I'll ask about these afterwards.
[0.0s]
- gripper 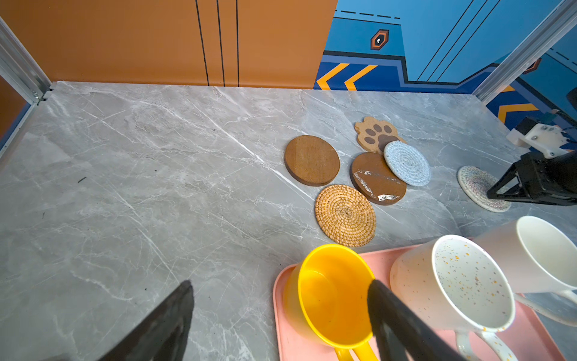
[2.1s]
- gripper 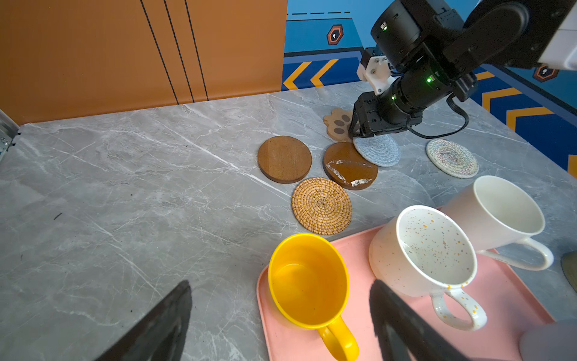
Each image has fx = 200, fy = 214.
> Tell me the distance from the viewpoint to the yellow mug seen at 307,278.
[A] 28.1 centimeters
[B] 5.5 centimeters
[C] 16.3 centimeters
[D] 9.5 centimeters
[A]
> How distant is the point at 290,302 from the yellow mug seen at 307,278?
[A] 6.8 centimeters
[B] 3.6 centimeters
[B]
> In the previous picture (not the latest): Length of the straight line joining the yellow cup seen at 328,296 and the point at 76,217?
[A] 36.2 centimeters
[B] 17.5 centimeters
[A]
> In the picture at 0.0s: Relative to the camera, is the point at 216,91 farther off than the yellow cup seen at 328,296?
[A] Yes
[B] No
[A]
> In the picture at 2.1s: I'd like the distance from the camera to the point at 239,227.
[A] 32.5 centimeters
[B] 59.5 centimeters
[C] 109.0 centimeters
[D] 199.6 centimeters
[A]
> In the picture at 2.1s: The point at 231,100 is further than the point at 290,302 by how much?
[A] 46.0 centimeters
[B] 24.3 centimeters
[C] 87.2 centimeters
[B]
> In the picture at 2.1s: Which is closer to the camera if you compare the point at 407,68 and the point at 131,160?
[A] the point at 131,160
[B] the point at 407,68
[B]
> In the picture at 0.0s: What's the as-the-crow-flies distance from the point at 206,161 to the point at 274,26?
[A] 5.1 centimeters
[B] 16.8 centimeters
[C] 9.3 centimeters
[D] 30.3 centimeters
[D]
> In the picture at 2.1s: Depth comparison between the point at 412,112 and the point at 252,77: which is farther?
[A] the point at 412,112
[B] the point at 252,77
[B]
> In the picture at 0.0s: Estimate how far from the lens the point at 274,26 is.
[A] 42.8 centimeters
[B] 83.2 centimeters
[A]
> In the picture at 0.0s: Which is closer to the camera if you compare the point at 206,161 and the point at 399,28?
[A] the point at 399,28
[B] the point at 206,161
[B]
